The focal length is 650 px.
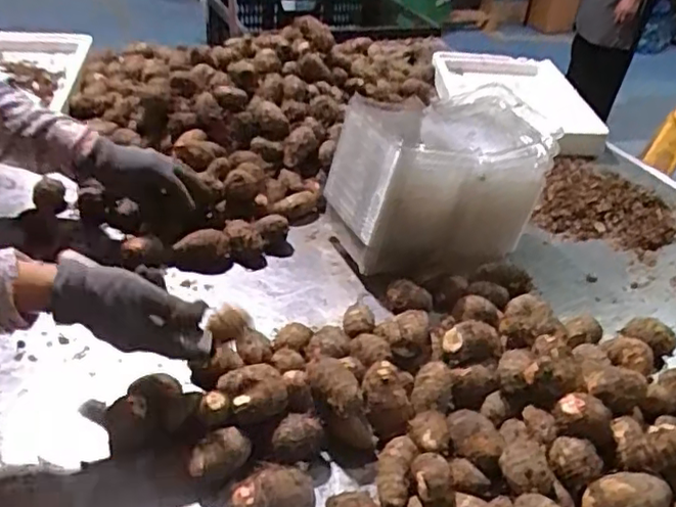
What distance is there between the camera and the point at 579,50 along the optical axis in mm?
2602

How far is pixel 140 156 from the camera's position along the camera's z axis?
0.843 m

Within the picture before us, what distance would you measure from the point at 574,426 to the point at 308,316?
352 mm

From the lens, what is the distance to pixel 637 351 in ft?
2.482

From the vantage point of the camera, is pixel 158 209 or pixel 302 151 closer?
pixel 158 209

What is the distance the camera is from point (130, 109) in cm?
110.7

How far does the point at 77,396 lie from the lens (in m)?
0.698

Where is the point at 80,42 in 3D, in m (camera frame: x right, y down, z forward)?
(-0.445, -0.365, 1.140)

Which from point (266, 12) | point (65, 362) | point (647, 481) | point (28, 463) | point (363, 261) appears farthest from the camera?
point (266, 12)

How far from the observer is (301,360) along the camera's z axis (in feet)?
2.359

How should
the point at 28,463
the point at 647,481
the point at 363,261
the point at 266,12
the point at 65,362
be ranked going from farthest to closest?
1. the point at 266,12
2. the point at 363,261
3. the point at 65,362
4. the point at 28,463
5. the point at 647,481

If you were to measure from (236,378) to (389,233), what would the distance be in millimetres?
291

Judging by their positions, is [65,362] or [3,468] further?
[65,362]

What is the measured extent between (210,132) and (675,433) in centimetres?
78.3

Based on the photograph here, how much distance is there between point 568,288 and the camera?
3.022 ft

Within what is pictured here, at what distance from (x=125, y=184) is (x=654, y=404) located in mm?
691

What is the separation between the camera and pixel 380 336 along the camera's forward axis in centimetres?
76.6

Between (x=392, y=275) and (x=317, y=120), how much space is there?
1.078 feet

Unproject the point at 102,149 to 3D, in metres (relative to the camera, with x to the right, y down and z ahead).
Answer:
(-0.296, -0.131, 0.830)

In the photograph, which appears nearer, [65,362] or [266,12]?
[65,362]

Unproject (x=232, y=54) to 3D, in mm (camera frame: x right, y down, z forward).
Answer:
(-176, -333, 1097)

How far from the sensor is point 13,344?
0.738 meters

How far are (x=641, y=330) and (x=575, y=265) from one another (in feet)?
0.621
